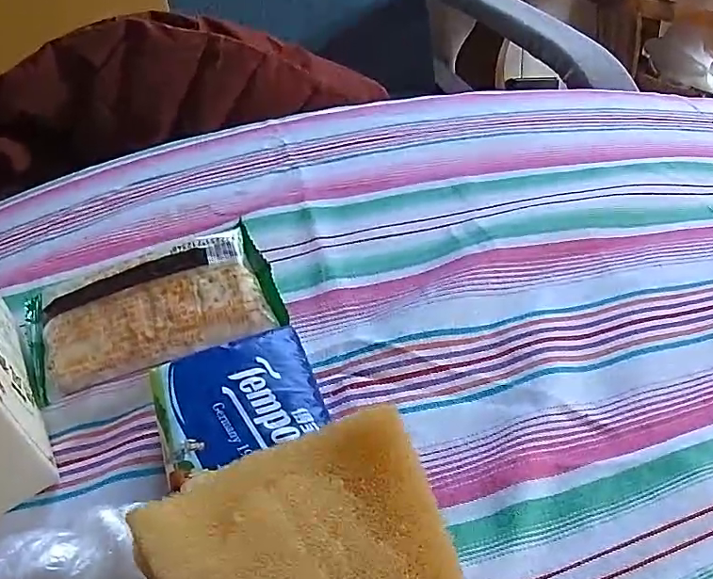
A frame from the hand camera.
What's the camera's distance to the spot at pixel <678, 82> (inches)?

I'd say 31.2 in.

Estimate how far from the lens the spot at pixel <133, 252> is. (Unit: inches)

11.1 in or so.

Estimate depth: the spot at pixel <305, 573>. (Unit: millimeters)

87 mm.

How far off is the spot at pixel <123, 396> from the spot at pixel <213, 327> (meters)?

That's roughly 0.045 m.

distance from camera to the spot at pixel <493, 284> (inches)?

I'd say 9.7 in.

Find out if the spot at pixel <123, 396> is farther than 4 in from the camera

yes

